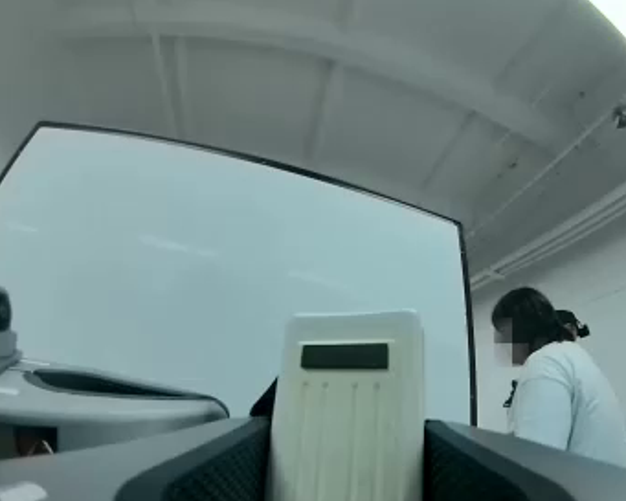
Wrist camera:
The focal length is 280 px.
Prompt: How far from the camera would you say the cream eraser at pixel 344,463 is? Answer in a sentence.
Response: The camera is 2.7in from the cream eraser at pixel 344,463.

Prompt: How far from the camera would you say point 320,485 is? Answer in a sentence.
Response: The camera is 2.6in from point 320,485.

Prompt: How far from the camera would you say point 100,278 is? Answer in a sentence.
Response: The camera is 18.4in from point 100,278.

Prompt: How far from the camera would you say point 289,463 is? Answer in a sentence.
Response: The camera is 2.9in from point 289,463.

